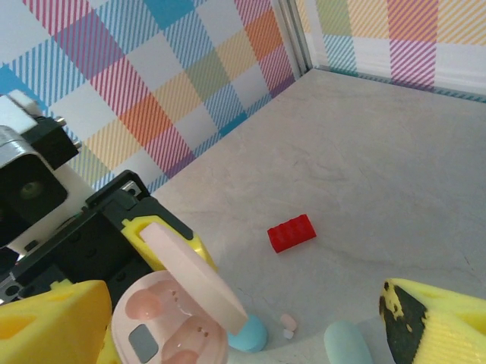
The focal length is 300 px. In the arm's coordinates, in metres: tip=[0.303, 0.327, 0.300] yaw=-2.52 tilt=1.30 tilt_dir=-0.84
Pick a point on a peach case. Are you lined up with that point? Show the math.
Peach case: pixel (175, 316)
Spot straight below the gripper: (254, 307)
Gap right in the image ≈ -0.041 m
Gap up in the image ≈ 0.010 m, after correcting for the viewing angle (in raw pixels, the point is below the landing spot)
Image right, in the arm's axes = (cos(yaw), sin(yaw)) = (cos(-2.52), sin(-2.52)) = (-0.813, -0.582)
Image up, in the arm's axes = (-sin(yaw), cos(yaw)) = (0.582, -0.813)
Move = gap right × image right + gap up × image up = -0.041 × (-0.813, -0.582) + 0.010 × (0.582, -0.813) = (0.039, 0.016) m
Target = tip + move = (0.303, 0.327) + (0.039, 0.016) = (0.342, 0.343) m
Length of the move = √(0.039² + 0.016²) = 0.042 m
Lined up (within 0.02 m)? 0.042 ≥ 0.02, so no
